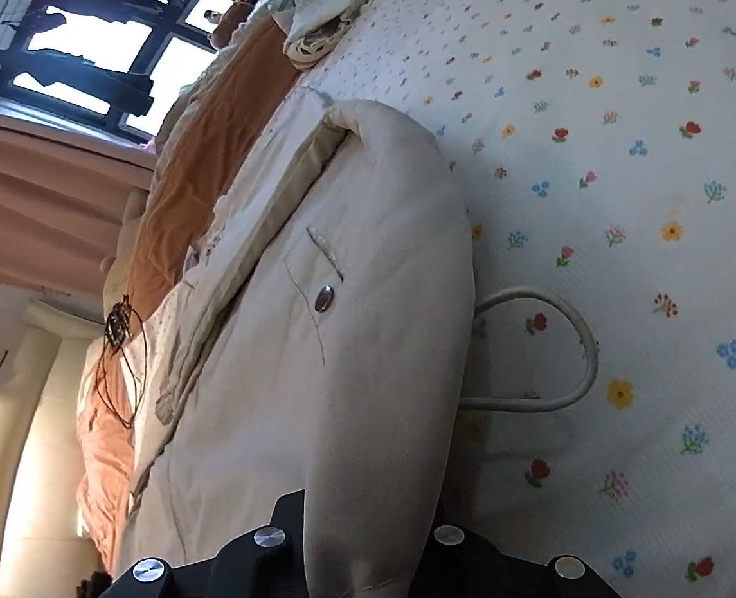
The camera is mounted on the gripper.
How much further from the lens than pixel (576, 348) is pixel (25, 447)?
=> 92.1 centimetres
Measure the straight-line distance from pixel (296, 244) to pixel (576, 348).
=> 21.6 centimetres
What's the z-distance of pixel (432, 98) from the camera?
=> 21.8 centimetres
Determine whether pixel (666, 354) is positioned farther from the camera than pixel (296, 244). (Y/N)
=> N
